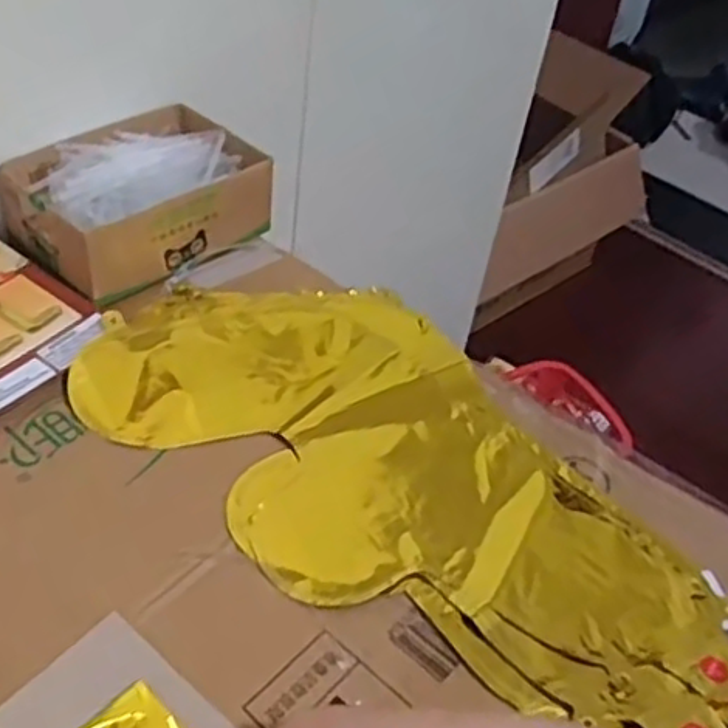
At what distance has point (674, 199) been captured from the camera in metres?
2.461

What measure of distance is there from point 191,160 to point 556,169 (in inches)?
49.79

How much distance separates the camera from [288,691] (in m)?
0.477

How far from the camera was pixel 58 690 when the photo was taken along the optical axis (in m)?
0.458

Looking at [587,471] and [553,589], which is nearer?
[553,589]

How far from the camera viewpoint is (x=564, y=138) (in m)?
1.855

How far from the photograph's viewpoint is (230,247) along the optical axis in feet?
2.447

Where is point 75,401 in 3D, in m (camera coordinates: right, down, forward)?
(-0.198, 0.026, 0.604)

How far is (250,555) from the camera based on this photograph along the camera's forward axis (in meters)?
0.531

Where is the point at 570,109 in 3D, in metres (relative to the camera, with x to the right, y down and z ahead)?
(0.428, -0.534, 1.945)

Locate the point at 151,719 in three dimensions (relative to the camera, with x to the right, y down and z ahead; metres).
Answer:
(-0.107, 0.177, 0.444)

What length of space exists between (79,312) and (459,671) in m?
0.371

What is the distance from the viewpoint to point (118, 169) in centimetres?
70.2

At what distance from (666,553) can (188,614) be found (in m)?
0.297

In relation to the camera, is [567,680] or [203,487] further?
[203,487]

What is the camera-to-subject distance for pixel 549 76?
1915mm

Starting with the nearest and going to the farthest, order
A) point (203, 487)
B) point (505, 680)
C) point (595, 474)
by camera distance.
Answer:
point (505, 680) → point (203, 487) → point (595, 474)

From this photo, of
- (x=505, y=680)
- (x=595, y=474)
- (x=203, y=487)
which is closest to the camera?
(x=505, y=680)

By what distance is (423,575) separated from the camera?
538 mm

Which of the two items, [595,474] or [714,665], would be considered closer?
[714,665]

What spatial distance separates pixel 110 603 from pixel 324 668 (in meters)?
0.125

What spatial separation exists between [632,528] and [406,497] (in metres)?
0.145

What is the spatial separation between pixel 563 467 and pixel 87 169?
42.1 centimetres
